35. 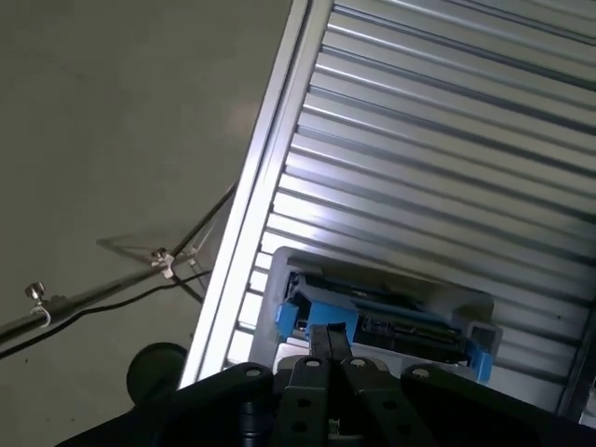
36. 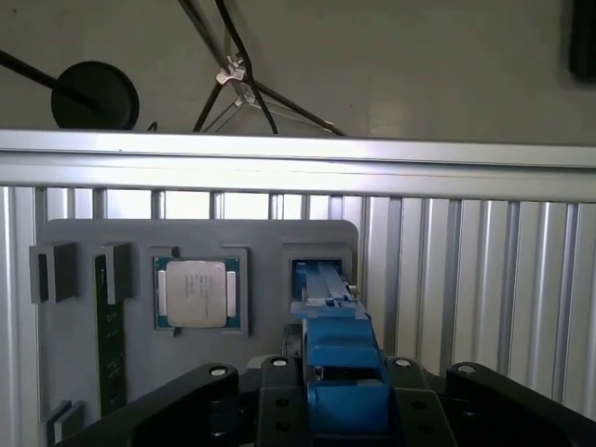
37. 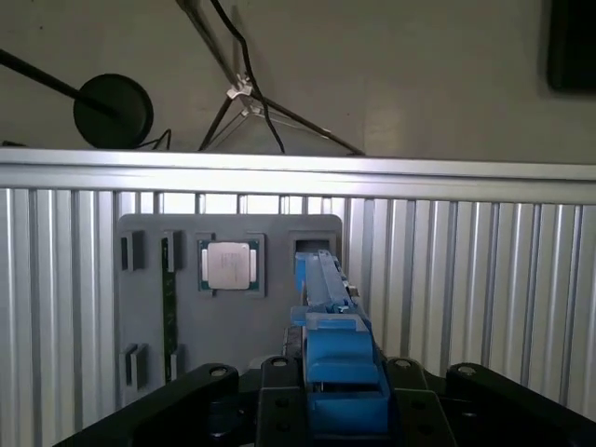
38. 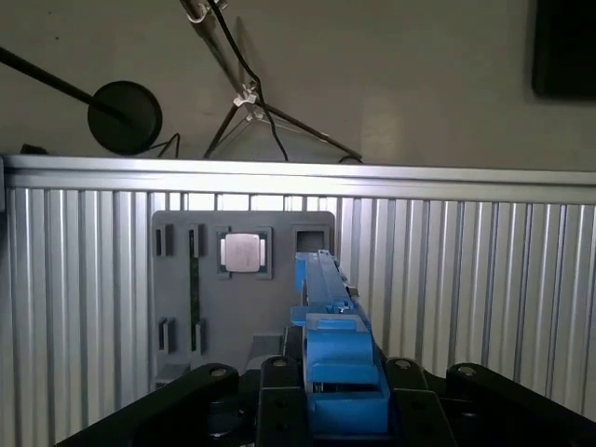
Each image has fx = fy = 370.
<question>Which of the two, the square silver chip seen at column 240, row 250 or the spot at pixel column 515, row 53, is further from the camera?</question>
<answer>The spot at pixel column 515, row 53</answer>
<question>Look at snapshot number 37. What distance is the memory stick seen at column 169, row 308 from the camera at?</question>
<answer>33.5 cm</answer>
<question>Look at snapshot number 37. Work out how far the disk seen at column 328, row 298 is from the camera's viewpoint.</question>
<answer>15.3 cm</answer>
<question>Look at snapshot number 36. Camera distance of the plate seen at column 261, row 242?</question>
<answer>23.8 cm</answer>
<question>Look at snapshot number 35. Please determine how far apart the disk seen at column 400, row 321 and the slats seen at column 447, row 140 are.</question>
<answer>21.7 cm</answer>
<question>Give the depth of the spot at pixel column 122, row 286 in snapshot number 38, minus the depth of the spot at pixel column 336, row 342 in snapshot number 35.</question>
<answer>28.2 cm</answer>
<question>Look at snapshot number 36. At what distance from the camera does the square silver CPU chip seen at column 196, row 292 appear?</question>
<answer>22.9 cm</answer>
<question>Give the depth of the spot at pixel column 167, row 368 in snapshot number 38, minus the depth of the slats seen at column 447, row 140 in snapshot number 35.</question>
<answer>5.9 cm</answer>
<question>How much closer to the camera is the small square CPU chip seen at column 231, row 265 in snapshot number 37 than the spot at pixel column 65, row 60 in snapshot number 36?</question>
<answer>70.2 cm</answer>
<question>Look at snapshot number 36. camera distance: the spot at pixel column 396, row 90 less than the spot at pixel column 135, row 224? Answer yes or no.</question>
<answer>No</answer>
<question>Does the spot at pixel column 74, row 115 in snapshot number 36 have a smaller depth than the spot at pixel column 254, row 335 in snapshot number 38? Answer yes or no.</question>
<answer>No</answer>
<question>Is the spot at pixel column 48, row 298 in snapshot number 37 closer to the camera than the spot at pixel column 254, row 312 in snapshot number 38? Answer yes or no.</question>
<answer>Yes</answer>
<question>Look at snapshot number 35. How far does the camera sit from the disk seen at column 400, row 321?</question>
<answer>21.0 cm</answer>
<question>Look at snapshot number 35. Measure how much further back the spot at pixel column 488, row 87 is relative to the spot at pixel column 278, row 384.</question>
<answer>23.6 cm</answer>
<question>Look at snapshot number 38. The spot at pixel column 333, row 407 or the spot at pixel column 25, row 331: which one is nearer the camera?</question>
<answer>The spot at pixel column 333, row 407</answer>
